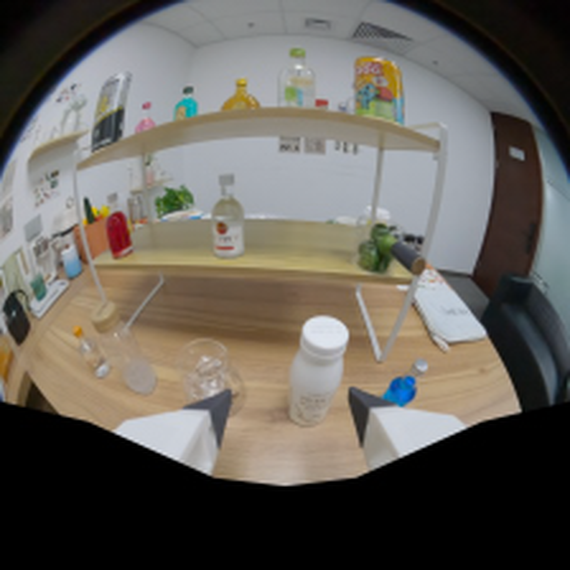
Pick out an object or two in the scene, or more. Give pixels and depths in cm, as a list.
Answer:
- white booklet [446, 311]: 40.7 cm
- small blue cap [403, 388]: 22.1 cm
- red label [227, 220]: 23.3 cm
- white cap [324, 334]: 17.2 cm
- two-tier wooden shelf rack [255, 125]: 20.6 cm
- wooden table [255, 324]: 39.8 cm

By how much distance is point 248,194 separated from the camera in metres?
1.93

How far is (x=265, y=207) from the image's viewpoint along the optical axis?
1996mm

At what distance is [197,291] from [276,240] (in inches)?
10.15

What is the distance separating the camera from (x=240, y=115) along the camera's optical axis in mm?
157

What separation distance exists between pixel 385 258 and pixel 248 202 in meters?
1.96

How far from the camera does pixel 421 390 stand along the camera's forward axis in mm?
271

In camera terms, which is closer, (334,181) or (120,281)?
(120,281)

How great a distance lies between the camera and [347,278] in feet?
0.81

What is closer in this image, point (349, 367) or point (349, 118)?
point (349, 118)

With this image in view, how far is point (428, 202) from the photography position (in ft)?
5.98

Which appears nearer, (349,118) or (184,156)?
(349,118)

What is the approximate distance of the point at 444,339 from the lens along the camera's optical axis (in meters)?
0.34

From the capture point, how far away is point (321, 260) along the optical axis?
10.43 inches

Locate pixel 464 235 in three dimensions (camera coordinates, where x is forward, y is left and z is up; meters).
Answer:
(1.953, -2.152, 0.616)

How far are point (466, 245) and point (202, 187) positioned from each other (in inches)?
121.64

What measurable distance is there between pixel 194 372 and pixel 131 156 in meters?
0.41

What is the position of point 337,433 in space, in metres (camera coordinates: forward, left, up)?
(0.228, -0.065, -0.184)
